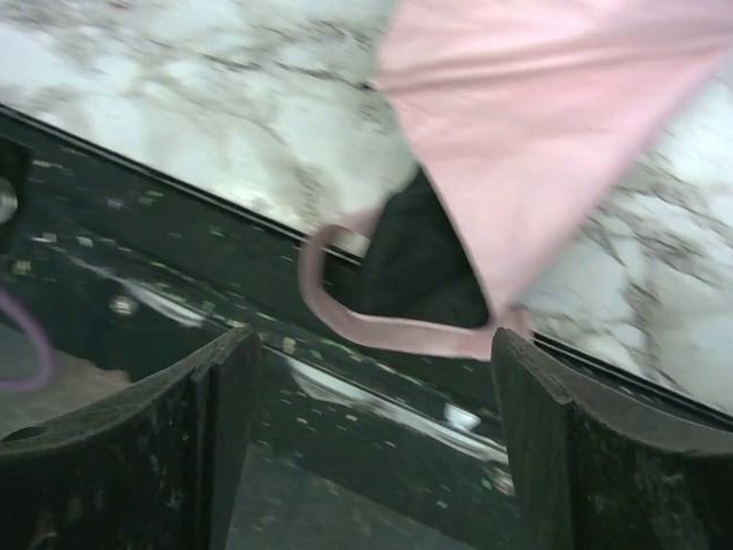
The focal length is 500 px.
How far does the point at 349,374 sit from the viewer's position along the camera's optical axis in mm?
276

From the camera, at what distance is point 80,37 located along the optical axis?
0.278m

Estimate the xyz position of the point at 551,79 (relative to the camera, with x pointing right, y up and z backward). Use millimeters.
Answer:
(75, 79, -196)

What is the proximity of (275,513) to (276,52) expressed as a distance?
0.263 metres

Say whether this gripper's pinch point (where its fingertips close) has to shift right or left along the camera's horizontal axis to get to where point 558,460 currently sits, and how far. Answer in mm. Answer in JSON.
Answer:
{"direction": "right", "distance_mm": 33}

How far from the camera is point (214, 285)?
0.286 metres

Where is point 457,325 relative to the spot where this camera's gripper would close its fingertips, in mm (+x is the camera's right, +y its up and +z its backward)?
(42, -5, -92)

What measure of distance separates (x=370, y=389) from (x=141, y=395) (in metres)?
0.189

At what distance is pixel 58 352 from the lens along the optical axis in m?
0.318

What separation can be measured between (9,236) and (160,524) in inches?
11.61

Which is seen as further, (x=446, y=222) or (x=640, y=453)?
(x=446, y=222)

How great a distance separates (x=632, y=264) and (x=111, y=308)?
28.9cm

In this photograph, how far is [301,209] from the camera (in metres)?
0.265

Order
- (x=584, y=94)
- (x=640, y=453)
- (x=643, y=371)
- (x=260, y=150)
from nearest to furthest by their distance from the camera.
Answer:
(x=640, y=453) < (x=584, y=94) < (x=643, y=371) < (x=260, y=150)

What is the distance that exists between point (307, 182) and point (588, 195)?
0.137 metres

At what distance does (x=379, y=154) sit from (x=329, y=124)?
30mm

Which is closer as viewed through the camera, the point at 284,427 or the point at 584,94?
the point at 584,94

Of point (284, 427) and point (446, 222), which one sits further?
point (284, 427)

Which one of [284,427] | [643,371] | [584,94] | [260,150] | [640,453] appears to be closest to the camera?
[640,453]

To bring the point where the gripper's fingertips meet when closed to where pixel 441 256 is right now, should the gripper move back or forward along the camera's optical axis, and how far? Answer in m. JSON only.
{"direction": "forward", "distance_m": 0.076}

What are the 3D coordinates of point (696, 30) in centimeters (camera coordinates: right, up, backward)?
(13.9, 10.3, -20.0)

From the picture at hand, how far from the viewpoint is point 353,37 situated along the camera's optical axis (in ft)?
0.794

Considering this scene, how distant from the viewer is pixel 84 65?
0.281m

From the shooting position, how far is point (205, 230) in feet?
0.925

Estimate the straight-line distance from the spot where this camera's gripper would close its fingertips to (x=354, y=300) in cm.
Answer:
11.4

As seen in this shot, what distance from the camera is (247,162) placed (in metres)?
0.268

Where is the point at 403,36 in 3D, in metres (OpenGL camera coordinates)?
(0.015, 0.095, -0.198)
